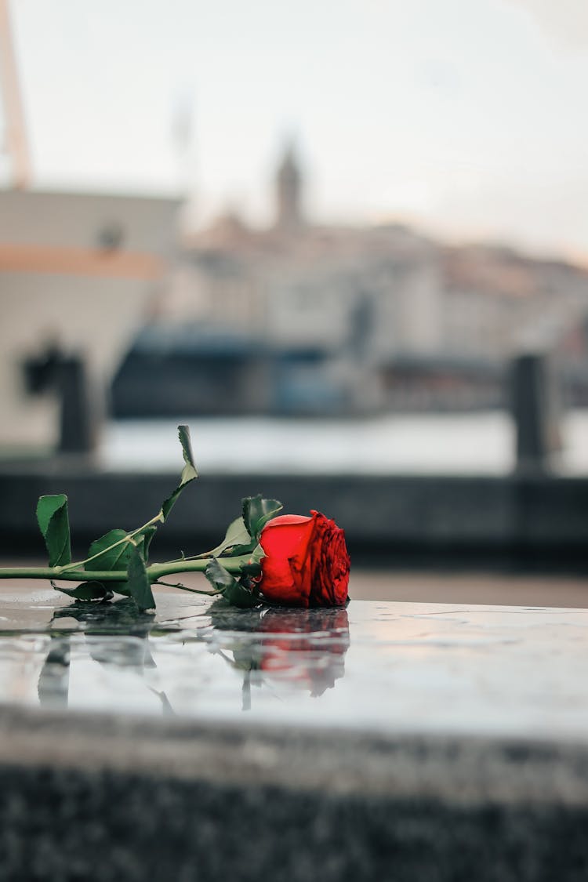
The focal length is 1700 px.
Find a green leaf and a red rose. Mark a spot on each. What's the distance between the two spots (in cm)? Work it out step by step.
Green leaf: at (185, 473), depth ≈ 100.4 cm
Red rose: at (304, 561), depth ≈ 99.0 cm
Difference across the image ≈ 8.7 cm
Depth difference = 100.4 − 99.0 = 1.4 cm
Total distance = √(difference across the image² + depth difference²) = √(8.7² + 1.4²) = 8.8 cm
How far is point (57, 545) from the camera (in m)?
1.001
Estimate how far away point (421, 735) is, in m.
0.731
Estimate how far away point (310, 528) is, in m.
0.990
